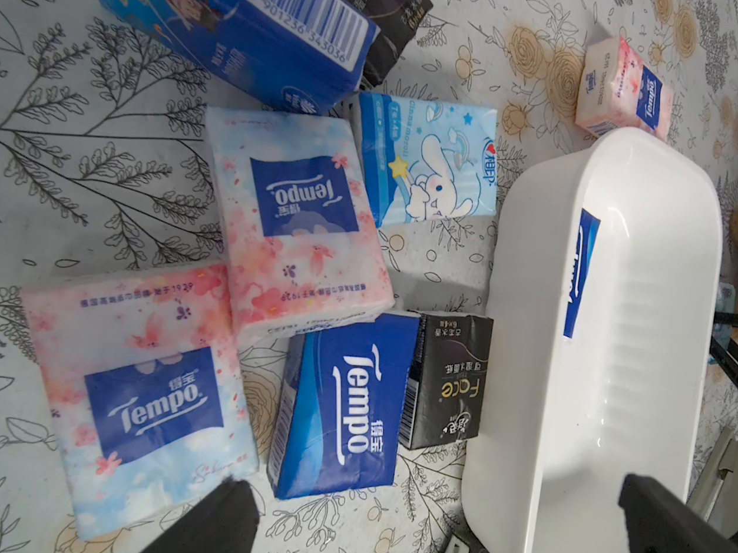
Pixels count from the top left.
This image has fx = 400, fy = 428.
Which edge of the corner pink packet at (625, 97), left or right as the camera sees it, should a person grab to hold it at the end farthest from the gripper?
=> right
Is it true or false that the corner pink packet at (625, 97) lies on the side of the small black packet at (452, 347) opposite the left?
=> true
